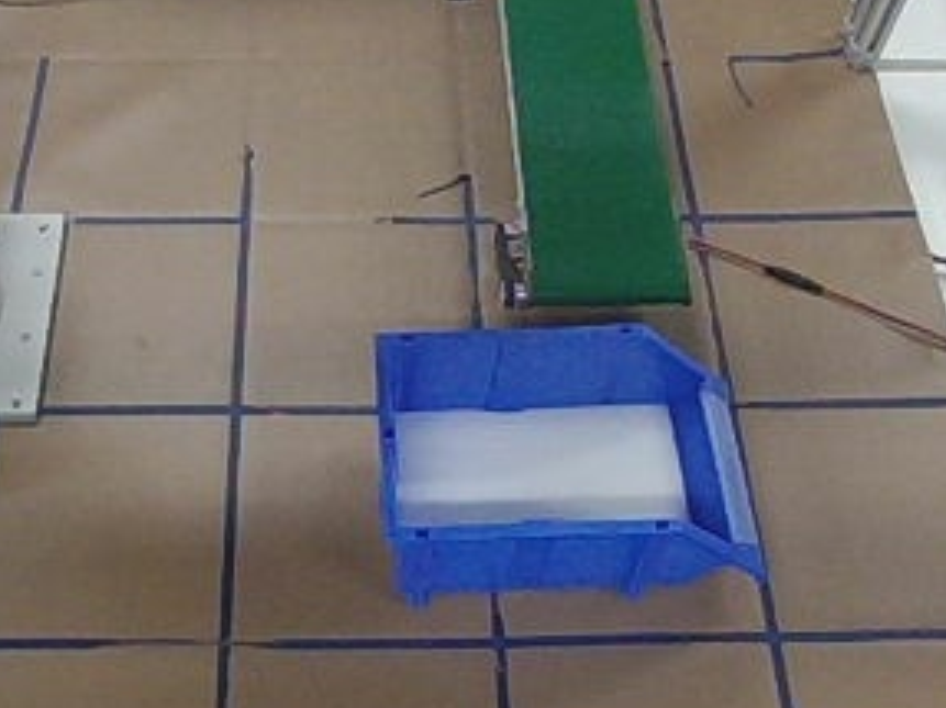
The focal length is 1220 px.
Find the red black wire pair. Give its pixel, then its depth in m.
(786, 278), 1.253 m
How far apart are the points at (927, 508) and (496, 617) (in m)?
0.417
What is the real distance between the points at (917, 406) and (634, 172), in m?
0.358
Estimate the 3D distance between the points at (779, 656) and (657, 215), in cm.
44.8
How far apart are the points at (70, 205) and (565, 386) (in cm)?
57.3
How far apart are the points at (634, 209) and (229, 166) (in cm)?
44.2
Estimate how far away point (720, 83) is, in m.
1.394
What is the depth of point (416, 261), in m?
1.264
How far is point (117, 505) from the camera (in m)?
1.132
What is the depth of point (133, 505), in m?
1.132
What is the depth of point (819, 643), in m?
1.056
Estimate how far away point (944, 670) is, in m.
1.042
